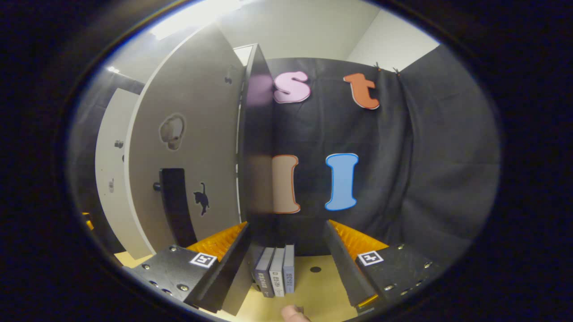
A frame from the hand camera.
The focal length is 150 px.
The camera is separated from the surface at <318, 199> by 657 mm.
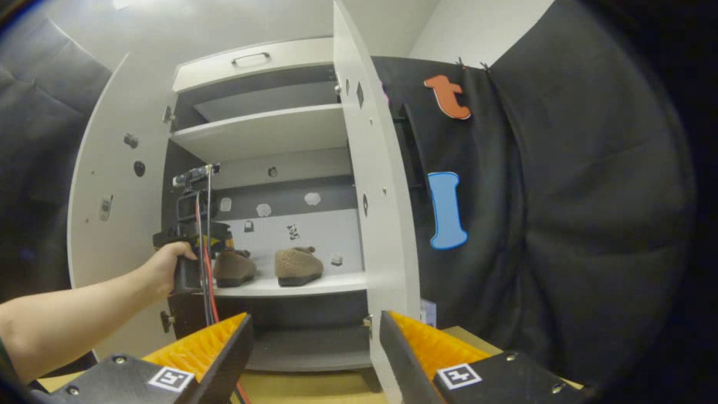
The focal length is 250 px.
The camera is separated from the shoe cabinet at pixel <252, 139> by 660 mm.
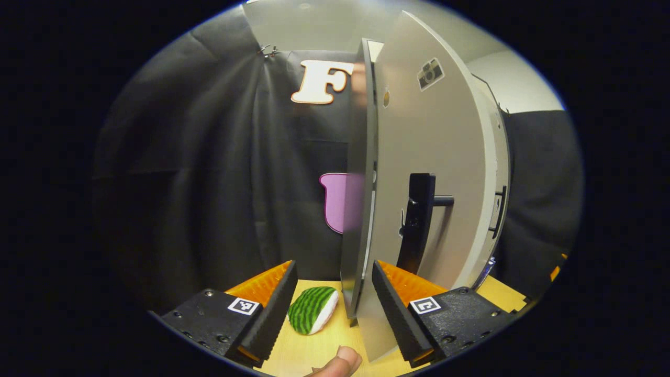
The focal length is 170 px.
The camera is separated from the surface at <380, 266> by 124 mm.
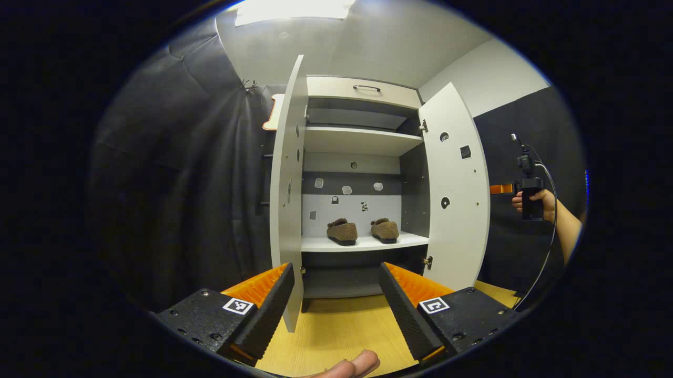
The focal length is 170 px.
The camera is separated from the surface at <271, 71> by 938 mm.
